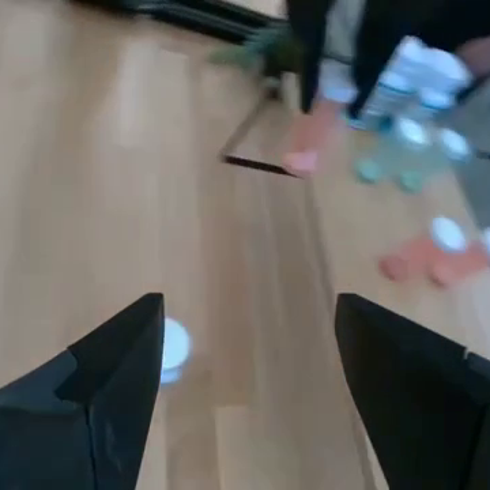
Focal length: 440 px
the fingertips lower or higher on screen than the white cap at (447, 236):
lower
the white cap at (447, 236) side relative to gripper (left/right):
right
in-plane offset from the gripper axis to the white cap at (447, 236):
right by 0.16 metres, down by 0.05 metres
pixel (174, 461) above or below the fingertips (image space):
below
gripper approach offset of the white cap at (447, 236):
0.20 metres
